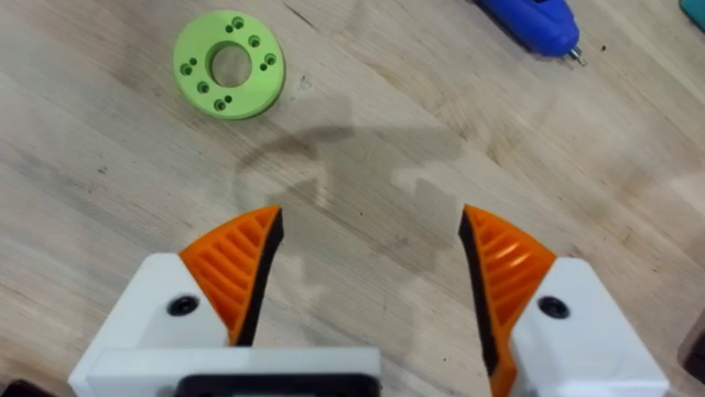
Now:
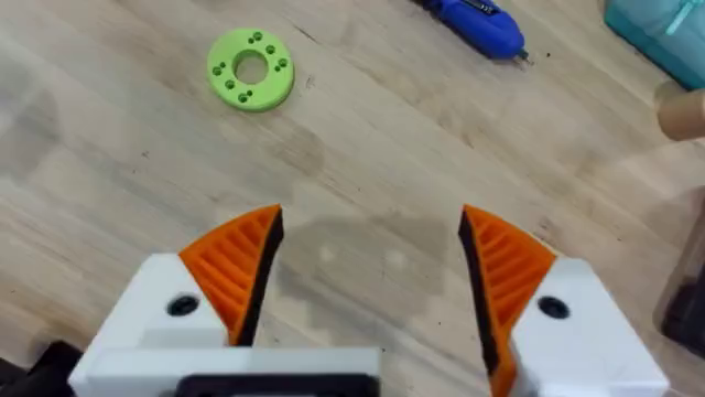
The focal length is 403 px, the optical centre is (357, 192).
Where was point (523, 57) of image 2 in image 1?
[575, 56]
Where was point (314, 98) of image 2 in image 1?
[309, 102]
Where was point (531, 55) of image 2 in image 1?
[584, 52]
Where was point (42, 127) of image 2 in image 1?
out of view
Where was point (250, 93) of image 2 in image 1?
[229, 98]
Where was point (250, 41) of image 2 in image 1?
[228, 29]
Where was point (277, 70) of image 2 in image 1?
[262, 68]
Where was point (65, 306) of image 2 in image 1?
[22, 343]
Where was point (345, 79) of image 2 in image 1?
[348, 78]
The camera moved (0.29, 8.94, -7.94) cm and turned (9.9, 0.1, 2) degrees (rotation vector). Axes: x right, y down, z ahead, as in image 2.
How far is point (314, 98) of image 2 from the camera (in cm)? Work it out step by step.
In image 1: (309, 102)
Lens distortion: small
Corrected for the turn = (309, 102) rotated by (-9.9, -0.1, -2) degrees = (308, 175)
Parallax in y = 175 − 98 = 77 px
Pixels from centre = 175 − 192 = -17 px
Depth = (focal length × move down − pixels from centre × move ahead) / parallax = (403 × 8.94 − (-17) × (-7.94)) / 77 = (3602.82 − 134.98) / 77 = 3467.84 / 77 = 45.0 cm
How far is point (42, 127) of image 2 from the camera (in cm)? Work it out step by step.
In image 1: out of view, so can't triangulate
Depth by eye ≈ 41.3 cm
